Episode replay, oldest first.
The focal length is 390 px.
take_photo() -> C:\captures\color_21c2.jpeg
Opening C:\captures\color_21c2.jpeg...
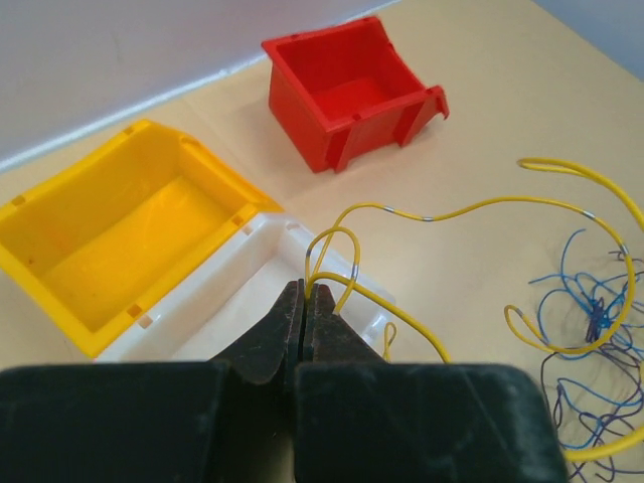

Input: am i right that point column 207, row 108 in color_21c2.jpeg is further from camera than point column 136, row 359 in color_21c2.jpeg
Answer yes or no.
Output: yes
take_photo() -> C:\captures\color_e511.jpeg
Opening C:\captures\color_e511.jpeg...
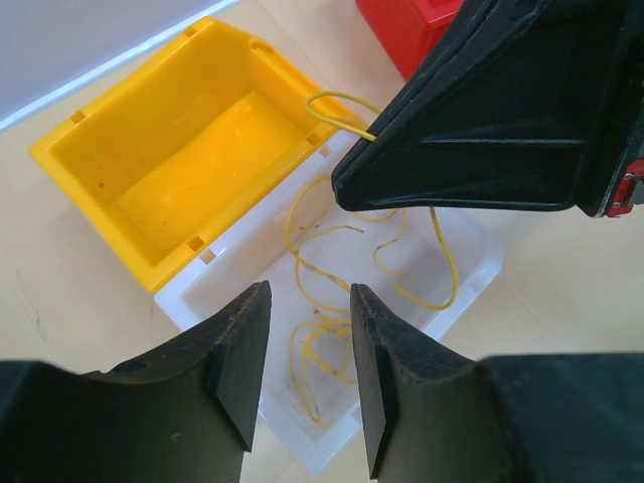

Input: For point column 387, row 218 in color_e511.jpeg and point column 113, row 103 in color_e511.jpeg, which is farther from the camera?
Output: Point column 387, row 218 in color_e511.jpeg is further.
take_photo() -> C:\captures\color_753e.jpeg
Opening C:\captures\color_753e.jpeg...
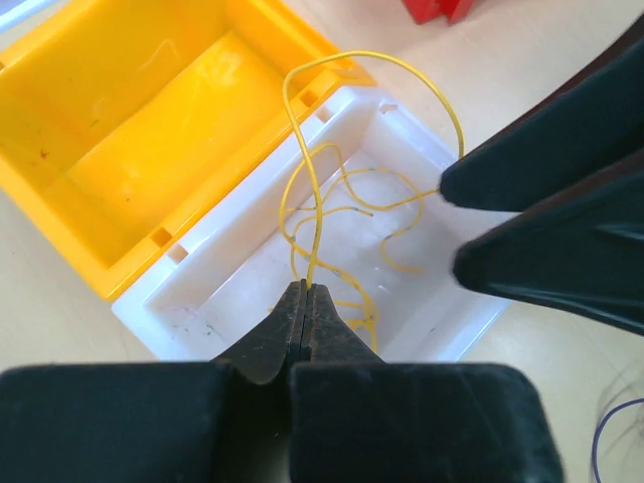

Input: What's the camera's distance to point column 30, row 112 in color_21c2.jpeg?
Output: Looks like 336 mm.
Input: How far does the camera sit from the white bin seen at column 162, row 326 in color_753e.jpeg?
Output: Somewhere near 160 mm.
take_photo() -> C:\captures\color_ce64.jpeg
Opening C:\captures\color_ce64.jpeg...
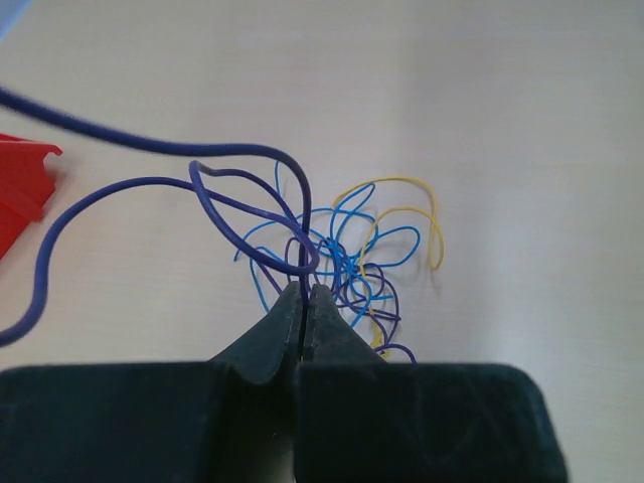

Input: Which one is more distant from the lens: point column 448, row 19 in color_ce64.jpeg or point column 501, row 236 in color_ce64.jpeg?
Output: It would be point column 448, row 19 in color_ce64.jpeg.
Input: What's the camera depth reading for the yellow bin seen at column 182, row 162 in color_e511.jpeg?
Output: The yellow bin seen at column 182, row 162 in color_e511.jpeg sits about 305 mm away.
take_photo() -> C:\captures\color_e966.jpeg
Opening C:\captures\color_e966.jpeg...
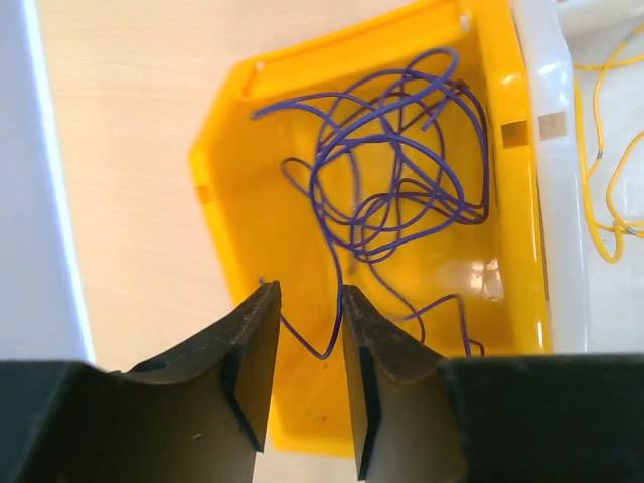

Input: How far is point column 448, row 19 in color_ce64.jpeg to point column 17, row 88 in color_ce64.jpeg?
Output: Approximately 460 mm.
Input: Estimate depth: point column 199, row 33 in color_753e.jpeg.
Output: That's 246 mm.
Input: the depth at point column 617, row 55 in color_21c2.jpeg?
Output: Roughly 631 mm.
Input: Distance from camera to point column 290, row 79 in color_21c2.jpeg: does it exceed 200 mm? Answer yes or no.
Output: yes
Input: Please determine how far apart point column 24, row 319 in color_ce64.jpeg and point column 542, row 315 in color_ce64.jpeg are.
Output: ~362 mm
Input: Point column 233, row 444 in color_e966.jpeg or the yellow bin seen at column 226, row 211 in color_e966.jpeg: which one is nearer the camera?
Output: Point column 233, row 444 in color_e966.jpeg is closer to the camera.
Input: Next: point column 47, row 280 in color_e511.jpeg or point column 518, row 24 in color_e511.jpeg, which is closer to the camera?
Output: Point column 518, row 24 in color_e511.jpeg is the nearer one.
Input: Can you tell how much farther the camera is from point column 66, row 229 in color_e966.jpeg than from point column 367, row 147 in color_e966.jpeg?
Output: 109 mm farther.
